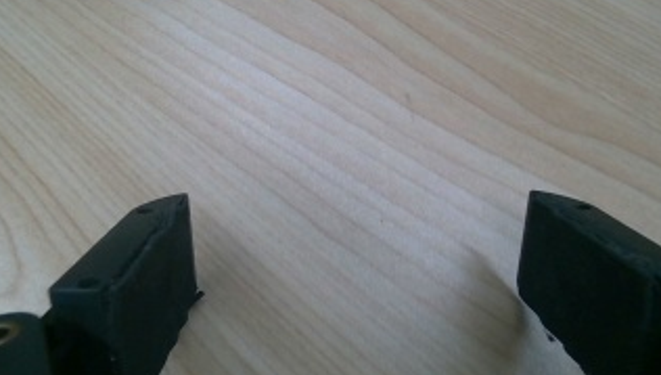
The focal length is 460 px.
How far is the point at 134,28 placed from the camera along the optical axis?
13.8 cm

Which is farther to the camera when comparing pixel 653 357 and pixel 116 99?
pixel 116 99

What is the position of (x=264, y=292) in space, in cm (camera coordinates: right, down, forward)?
(-1.5, 2.4, 10.6)

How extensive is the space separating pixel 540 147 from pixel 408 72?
43mm

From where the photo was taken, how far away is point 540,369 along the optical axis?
0.102 meters

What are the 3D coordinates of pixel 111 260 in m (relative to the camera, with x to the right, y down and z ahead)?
(-0.031, 0.011, 0.064)

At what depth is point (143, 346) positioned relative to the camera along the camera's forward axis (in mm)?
67

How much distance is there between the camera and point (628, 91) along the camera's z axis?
0.460ft

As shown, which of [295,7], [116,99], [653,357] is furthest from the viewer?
[295,7]

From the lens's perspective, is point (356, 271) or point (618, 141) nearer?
point (356, 271)

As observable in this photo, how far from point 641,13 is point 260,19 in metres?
0.129

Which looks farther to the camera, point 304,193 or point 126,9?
point 126,9

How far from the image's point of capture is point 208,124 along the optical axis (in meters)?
0.124

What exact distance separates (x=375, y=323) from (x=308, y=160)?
45 millimetres

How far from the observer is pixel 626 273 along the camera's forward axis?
65 mm

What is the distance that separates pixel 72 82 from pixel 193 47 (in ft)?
0.118

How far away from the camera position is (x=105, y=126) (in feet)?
0.401

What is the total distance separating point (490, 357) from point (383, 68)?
0.084 metres

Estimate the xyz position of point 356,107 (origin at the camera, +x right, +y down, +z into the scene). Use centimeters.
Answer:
(0.7, -2.3, 13.0)

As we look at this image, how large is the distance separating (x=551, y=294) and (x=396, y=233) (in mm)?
40

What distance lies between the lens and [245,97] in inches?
5.08

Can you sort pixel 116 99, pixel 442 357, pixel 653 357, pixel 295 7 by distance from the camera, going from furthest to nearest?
pixel 295 7 > pixel 116 99 > pixel 442 357 > pixel 653 357

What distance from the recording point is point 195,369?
97mm
